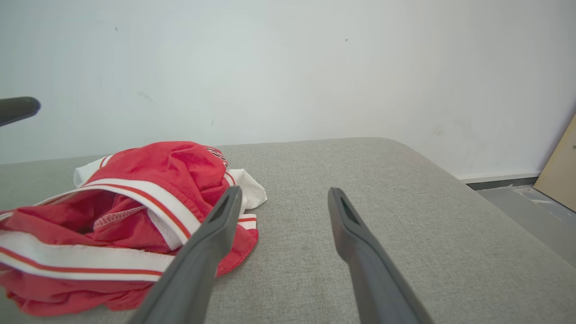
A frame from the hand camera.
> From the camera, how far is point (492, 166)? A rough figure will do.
~33 inches
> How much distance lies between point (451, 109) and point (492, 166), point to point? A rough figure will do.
~15 inches
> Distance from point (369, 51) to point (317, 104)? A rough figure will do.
~8 inches
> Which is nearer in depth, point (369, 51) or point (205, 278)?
point (205, 278)
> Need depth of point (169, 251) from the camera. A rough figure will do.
~7 inches
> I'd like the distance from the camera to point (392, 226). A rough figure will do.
~10 inches
